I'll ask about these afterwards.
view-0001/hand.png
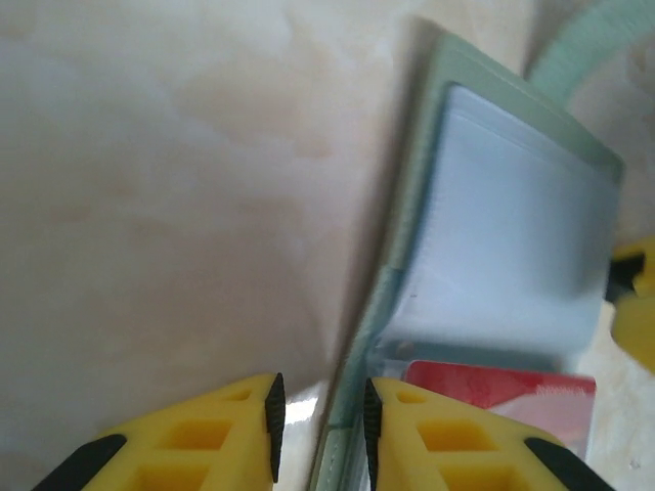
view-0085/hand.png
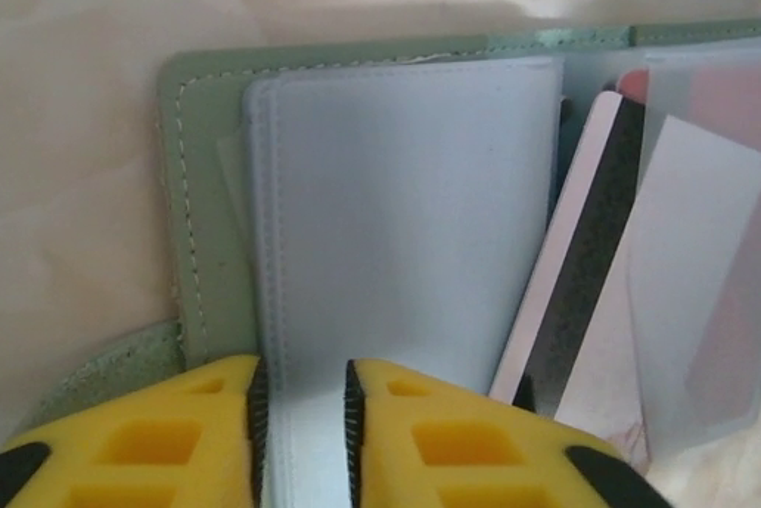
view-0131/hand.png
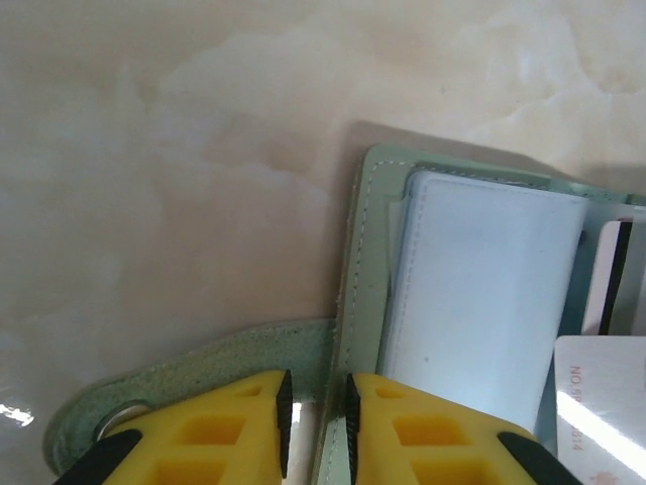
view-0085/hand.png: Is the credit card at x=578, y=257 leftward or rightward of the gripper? Right.
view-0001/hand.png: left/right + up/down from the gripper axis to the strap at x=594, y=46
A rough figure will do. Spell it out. Right four inches; up three inches.
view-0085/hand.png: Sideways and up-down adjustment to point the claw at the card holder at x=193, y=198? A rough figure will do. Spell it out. Left one inch; up one inch.
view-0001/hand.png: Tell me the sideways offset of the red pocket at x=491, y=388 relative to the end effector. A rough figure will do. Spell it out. Right two inches.
